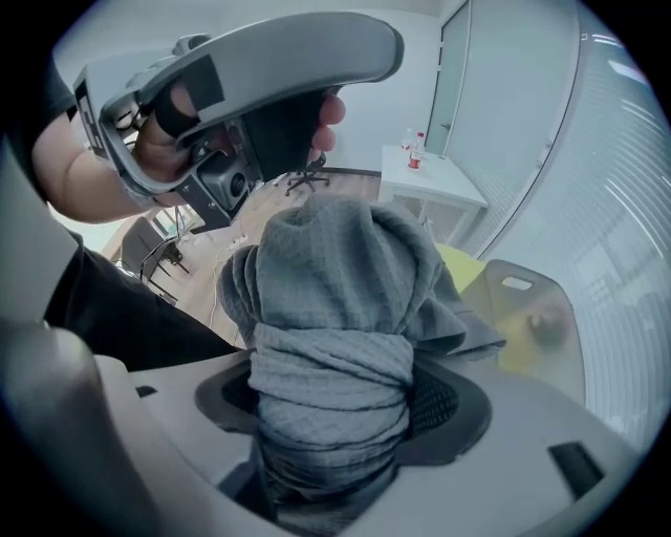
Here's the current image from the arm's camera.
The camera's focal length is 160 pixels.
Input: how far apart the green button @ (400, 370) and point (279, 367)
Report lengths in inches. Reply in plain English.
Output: I can't answer that: there isn't a green button in the photo.
Input: Let me check the distance from point (190, 238) to point (369, 183). Report lengths in inches. Reply in plain English.
Output: The real-world distance between point (190, 238) and point (369, 183) is approximately 107.3 inches.
Input: Where in the image do you see a grey waffle-knit cloth, and how far from the camera (in inches)?
Output: (336, 279), 3.1 inches
